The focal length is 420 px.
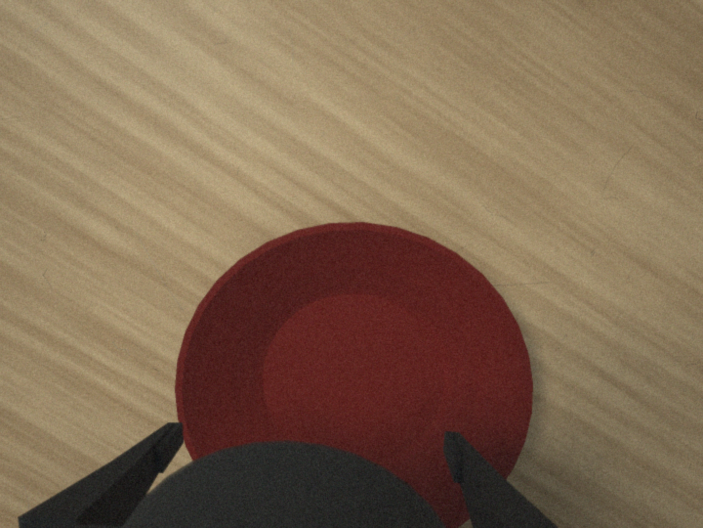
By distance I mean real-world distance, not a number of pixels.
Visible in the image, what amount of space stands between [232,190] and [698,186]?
7.92 inches

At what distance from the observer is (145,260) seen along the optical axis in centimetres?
19.0

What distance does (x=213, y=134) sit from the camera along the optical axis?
181mm

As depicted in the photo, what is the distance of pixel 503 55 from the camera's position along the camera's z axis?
0.568 feet

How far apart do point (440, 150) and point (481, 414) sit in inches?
4.58

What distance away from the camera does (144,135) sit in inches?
7.14

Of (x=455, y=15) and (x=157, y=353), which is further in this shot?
(x=157, y=353)

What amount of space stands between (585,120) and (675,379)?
12.6cm

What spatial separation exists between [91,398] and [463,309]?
0.590 ft

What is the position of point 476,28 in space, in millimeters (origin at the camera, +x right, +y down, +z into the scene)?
(51, -96, 172)

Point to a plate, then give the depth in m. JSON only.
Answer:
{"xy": [358, 356], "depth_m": 0.191}

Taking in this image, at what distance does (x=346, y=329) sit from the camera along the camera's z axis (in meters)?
0.189

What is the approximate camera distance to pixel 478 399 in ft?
0.606

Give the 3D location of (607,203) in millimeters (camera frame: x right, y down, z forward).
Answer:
(111, -26, 182)

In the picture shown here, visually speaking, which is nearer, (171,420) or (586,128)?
(586,128)

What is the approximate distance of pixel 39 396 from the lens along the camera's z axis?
202 mm

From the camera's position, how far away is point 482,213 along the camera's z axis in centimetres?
18.3
